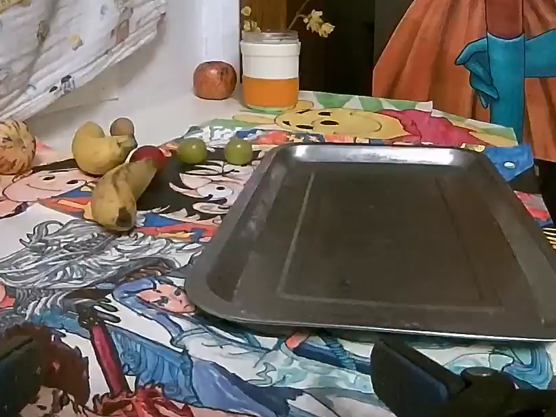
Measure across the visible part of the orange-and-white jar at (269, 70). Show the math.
Real span: about 7.8 cm
Edge pixels: (242, 70), (299, 70)
Apparent span = 299 - 242 = 57 px
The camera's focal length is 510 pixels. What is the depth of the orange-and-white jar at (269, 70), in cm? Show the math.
Distance = focal length * real span / apparent span = 510 * 7.8 / 57 = 69.8 cm
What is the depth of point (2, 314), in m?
0.231
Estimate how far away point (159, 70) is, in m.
0.713
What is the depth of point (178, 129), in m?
0.585
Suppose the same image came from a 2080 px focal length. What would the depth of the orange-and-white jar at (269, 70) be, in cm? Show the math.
Distance = focal length * real span / apparent span = 2080 * 7.8 / 57 = 284.6 cm
